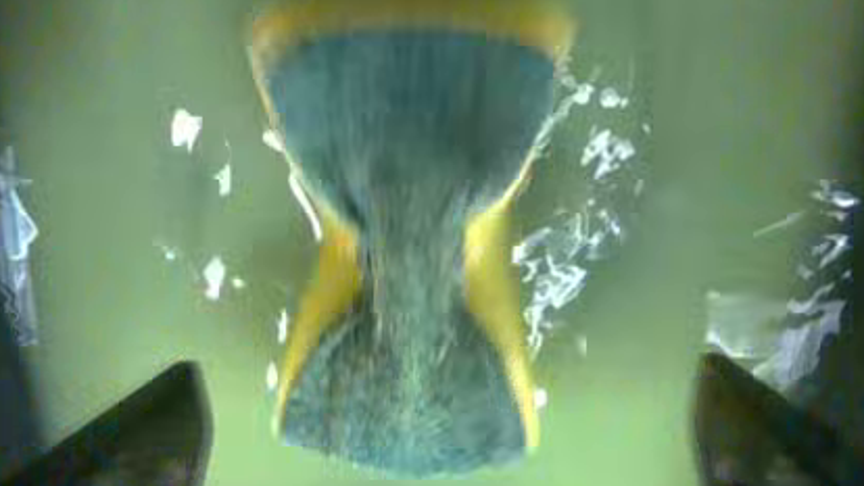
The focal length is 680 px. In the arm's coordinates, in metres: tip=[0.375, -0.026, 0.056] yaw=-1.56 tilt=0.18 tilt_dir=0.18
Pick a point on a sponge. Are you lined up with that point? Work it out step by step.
Sponge: at (408, 259)
Where the gripper would land: (456, 287)
Error right in the image ≈ -0.009 m
Error up in the image ≈ 0.005 m
Image right, in the arm's axes = (cos(yaw), sin(yaw)) = (cos(-1.56), sin(-1.56)) = (0.011, -1.000)
Image up, in the arm's axes = (-sin(yaw), cos(yaw)) = (1.000, 0.011)
Move = error right × image right + error up × image up = -0.009 × (0.011, -1.000) + 0.005 × (1.000, 0.011) = (0.005, 0.009) m
New position = tip + move = (0.375, -0.026) + (0.005, 0.009) = (0.380, -0.017) m
Length of the move = √(0.005² + 0.009²) = 0.010 m
Lined up (within 0.02 m)? 0.010 < 0.02, so yes
